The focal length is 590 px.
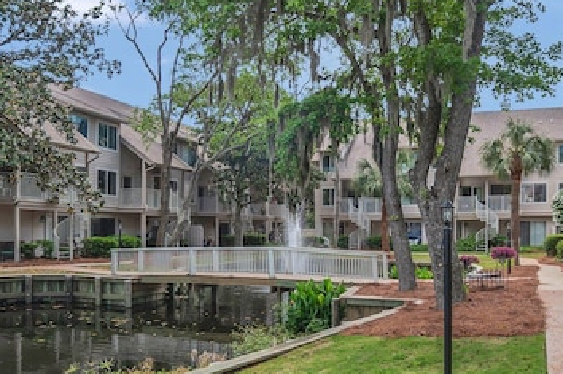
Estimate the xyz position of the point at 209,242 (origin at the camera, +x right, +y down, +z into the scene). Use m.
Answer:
(-5.07, 3.97, 41.60)

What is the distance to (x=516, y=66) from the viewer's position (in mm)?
13318

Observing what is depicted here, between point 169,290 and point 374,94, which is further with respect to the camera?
point 169,290

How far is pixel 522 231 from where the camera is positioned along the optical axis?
37.8 metres

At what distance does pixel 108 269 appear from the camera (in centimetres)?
2318

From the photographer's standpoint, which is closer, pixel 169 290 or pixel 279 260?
pixel 279 260

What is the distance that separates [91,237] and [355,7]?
2284 centimetres

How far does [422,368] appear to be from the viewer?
6.66 m

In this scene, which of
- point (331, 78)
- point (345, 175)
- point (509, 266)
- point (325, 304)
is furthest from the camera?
point (345, 175)

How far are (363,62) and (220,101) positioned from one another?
3.81 meters

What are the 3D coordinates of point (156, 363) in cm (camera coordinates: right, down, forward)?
(-263, 375, 1239)

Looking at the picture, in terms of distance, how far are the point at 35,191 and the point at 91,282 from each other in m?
8.39

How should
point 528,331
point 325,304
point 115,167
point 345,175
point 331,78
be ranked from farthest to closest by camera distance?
1. point 345,175
2. point 115,167
3. point 331,78
4. point 325,304
5. point 528,331

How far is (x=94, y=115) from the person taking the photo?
31103 mm

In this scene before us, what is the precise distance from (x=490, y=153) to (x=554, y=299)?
62.8ft

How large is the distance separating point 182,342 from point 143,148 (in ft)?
67.2

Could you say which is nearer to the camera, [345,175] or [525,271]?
[525,271]

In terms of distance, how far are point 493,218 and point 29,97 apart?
27.0 meters

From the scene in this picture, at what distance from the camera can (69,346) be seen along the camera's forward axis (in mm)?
14614

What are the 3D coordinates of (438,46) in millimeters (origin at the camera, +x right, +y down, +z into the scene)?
(2621, -2326, 9759)

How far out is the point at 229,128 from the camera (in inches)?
1179

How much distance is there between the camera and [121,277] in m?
20.5

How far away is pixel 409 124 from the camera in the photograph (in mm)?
14271
